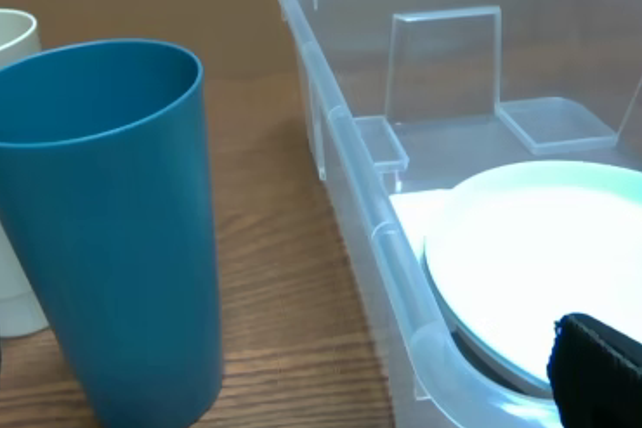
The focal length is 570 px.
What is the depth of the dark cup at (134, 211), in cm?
26.8
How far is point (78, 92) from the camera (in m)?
0.249
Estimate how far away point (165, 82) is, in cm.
24.1
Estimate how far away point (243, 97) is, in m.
0.573
